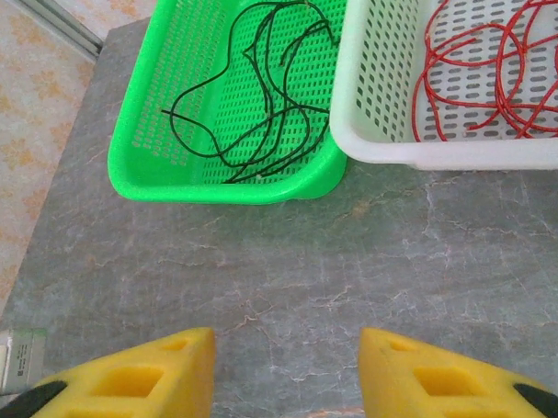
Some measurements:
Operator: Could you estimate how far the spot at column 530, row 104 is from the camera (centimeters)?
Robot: About 27.5 cm.
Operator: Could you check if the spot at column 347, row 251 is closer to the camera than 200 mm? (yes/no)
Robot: No.
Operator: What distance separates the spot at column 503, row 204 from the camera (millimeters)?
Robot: About 276 mm.
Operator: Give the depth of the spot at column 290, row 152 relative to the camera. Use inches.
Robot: About 15.1 in.
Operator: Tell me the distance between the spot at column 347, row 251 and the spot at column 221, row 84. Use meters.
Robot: About 0.284 m.
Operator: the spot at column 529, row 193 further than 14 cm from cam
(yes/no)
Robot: Yes.
